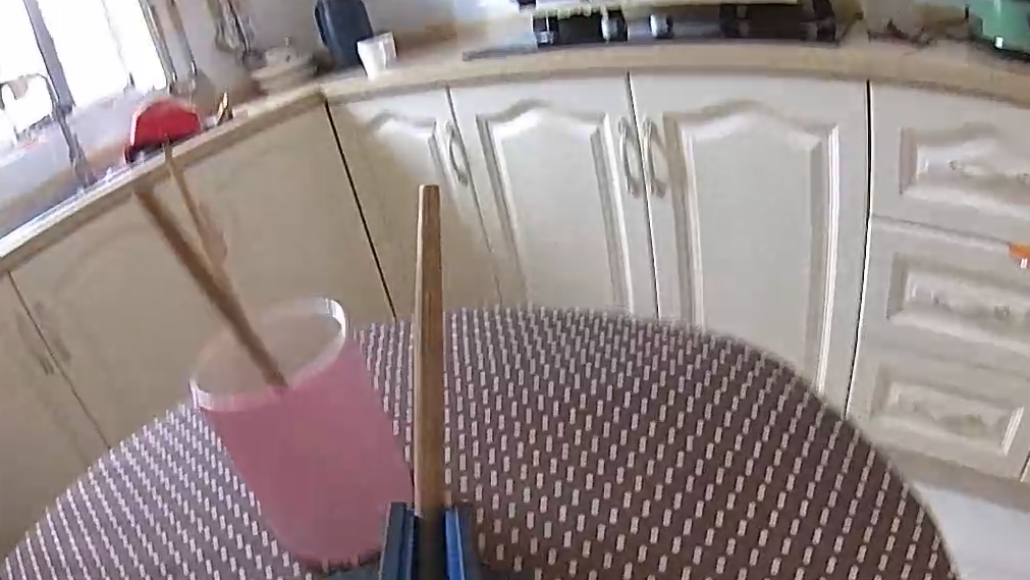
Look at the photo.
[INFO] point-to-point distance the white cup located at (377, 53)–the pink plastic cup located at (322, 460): 1479 millimetres
